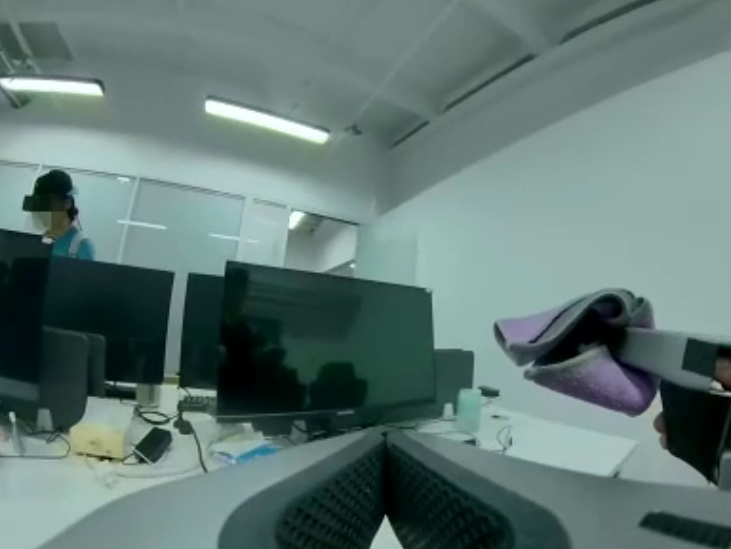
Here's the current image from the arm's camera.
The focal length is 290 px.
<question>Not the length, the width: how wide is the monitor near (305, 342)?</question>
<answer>36.7 cm</answer>
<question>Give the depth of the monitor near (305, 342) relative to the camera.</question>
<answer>70.7 cm</answer>
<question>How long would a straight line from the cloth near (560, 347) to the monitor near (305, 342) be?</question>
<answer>61.4 cm</answer>
